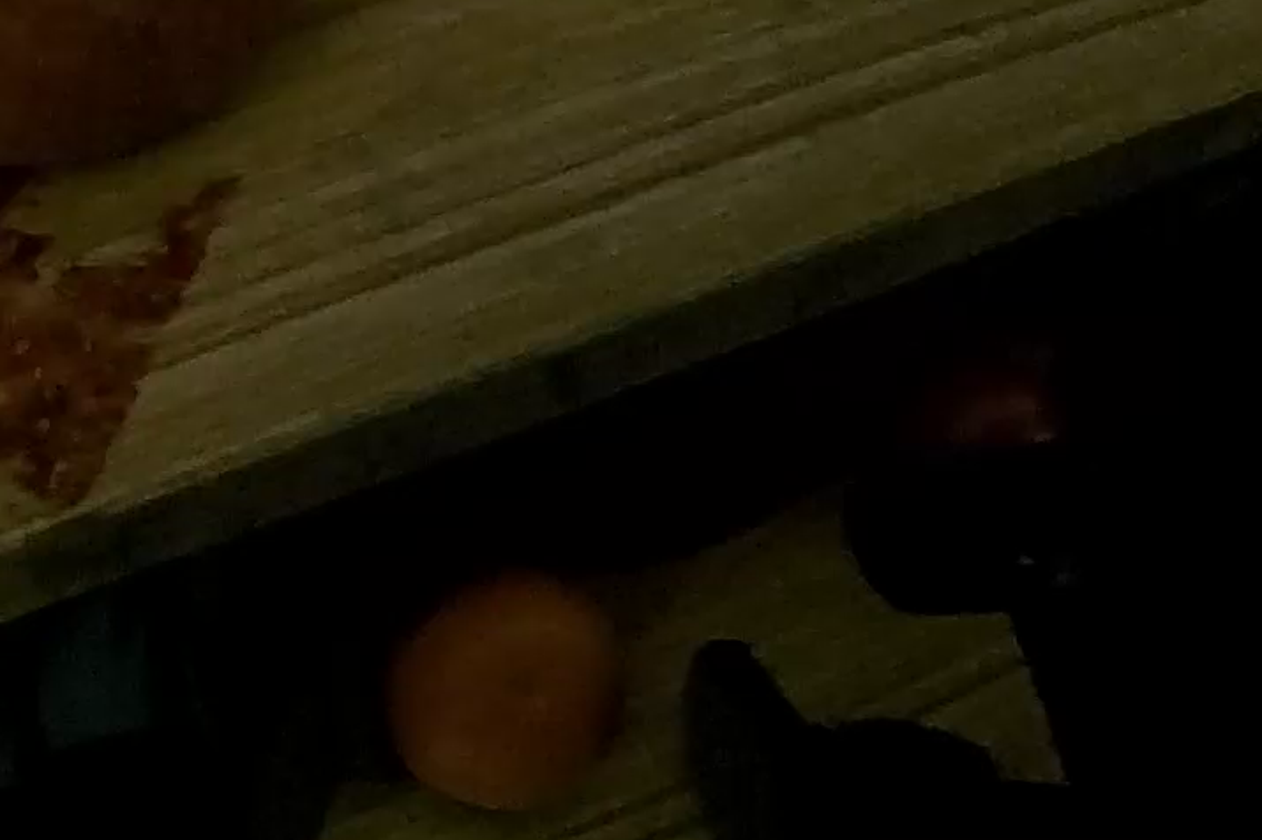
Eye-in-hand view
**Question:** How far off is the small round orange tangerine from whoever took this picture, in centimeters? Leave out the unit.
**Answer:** 14.8

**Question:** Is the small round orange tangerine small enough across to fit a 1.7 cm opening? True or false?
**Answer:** false

